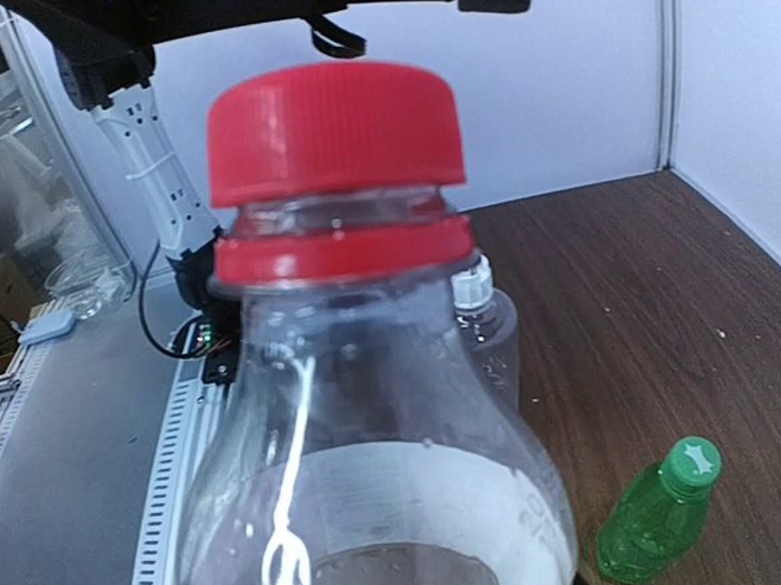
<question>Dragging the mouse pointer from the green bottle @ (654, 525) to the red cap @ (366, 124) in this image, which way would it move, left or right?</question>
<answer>Left</answer>
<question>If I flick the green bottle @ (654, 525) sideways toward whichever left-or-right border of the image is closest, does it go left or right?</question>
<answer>Right</answer>
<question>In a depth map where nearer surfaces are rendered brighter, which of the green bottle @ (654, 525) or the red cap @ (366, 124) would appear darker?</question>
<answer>The green bottle</answer>
